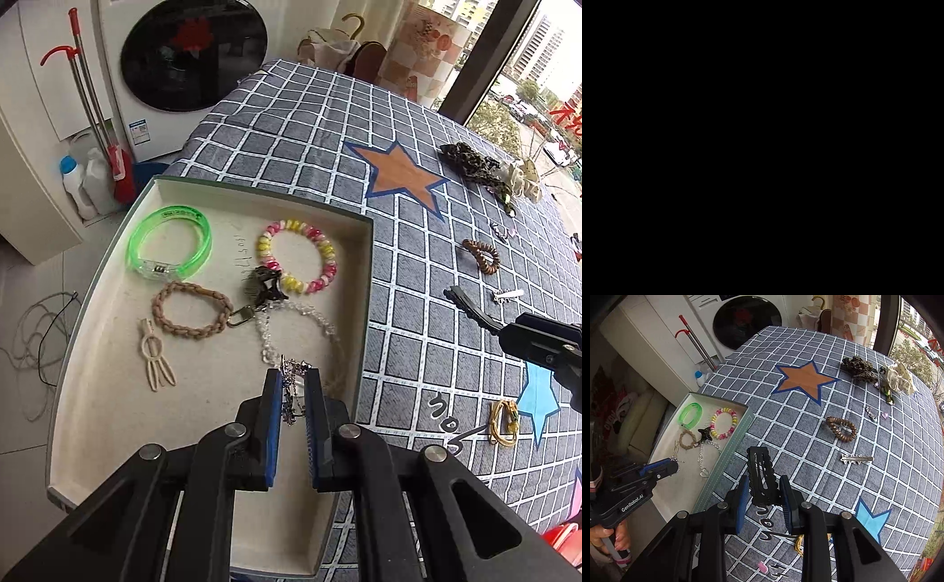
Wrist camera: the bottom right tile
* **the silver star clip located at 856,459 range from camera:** 187 millimetres
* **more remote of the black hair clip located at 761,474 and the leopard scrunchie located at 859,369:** The leopard scrunchie
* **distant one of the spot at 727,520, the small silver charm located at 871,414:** The small silver charm located at 871,414
